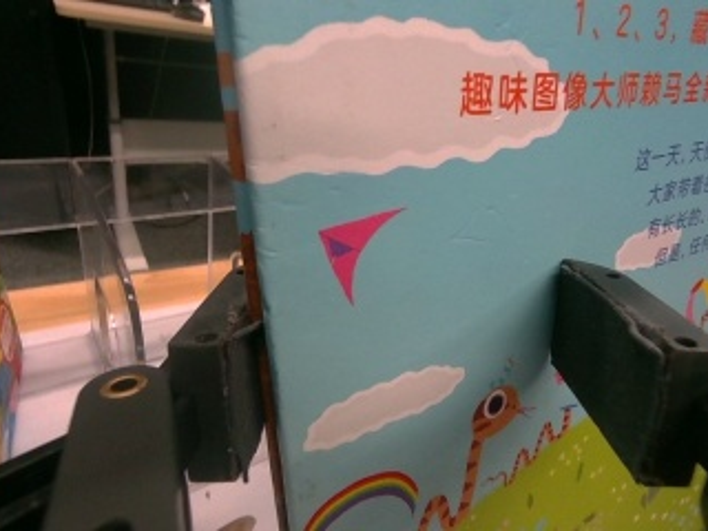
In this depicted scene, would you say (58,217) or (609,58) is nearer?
(609,58)

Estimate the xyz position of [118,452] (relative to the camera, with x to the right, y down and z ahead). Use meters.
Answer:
(-0.028, 0.022, 0.058)

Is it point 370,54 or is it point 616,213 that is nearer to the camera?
point 370,54

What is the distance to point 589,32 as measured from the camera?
0.083 meters

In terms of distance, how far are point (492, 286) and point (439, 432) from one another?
1.19 inches

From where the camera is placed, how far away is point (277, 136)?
0.210 feet

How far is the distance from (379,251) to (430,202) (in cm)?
1.2

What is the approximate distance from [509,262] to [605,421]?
1.29 inches

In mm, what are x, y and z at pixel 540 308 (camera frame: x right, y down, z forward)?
(38, 9, 97)

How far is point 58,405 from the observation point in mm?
282

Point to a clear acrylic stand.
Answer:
(109, 275)

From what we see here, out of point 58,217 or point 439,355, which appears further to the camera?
point 58,217

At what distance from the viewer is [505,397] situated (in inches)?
3.97

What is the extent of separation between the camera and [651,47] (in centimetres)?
9.1

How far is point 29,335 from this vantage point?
0.313 meters

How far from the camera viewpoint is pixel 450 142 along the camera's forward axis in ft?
0.251

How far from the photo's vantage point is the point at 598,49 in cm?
8.5

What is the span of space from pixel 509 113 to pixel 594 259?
0.141 feet
